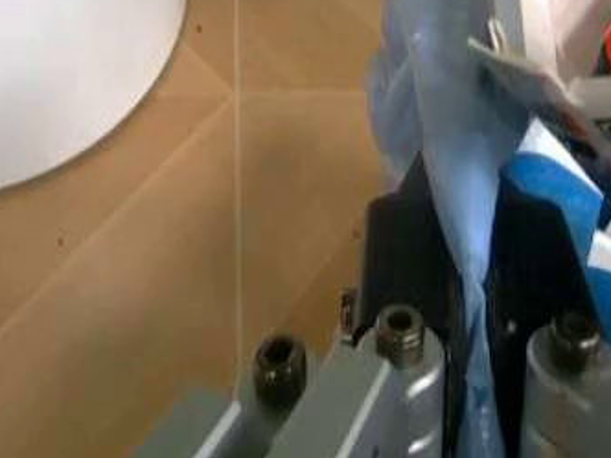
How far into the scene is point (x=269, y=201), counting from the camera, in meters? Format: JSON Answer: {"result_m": 0.502}
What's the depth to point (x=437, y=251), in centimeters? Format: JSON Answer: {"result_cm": 9.9}
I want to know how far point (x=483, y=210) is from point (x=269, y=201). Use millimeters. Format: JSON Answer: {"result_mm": 413}
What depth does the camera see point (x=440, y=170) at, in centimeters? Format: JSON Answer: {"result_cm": 9.6}
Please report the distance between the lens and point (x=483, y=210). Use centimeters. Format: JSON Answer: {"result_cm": 9.4}
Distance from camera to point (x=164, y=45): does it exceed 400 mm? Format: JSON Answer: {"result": true}
